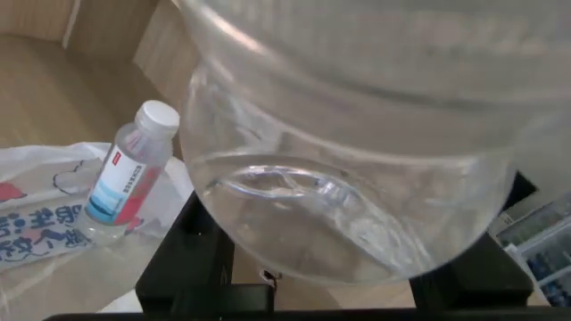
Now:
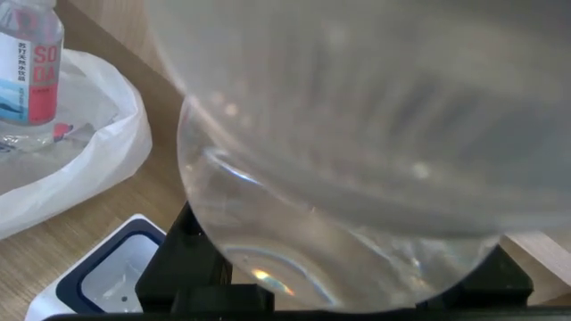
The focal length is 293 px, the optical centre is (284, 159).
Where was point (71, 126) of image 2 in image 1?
[142, 220]
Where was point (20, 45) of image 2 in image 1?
[137, 166]
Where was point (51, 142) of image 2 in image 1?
[122, 235]
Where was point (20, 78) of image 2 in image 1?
[124, 190]
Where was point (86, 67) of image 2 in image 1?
[172, 172]
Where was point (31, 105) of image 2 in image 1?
[122, 211]
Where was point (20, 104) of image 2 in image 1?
[114, 209]
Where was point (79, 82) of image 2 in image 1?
[162, 183]
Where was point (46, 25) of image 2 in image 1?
[162, 151]
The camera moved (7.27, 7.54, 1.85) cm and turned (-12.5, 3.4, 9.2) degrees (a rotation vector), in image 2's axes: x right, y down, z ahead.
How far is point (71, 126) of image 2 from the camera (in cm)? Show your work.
Match in image 1: (142, 220)
Lens distortion: small
Without the rotation = (142, 220) rotated by (12.5, -3.4, -9.2) degrees = (131, 179)
Shift in x = 131 - 71 = 60 px
Pixels from centre = 131 - 284 = -153 px
Depth = (focal length * move right - pixels from centre * move ahead) / shift = (293 * 7.27 - (-153) * 1.85) / 60 = (2130.11 - (-283.05)) / 60 = 2413.16 / 60 = 40.2 cm
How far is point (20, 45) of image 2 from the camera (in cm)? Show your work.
Match in image 1: (137, 166)
Lens distortion: small
Without the rotation = (137, 166) rotated by (12.5, -3.4, -9.2) degrees = (111, 127)
Shift in x = 111 - 20 = 91 px
Pixels from centre = 111 - 284 = -173 px
Depth = (focal length * move right - pixels from centre * move ahead) / shift = (293 * 7.27 - (-173) * 1.85) / 91 = (2130.11 - (-320.05)) / 91 = 2450.16 / 91 = 26.9 cm
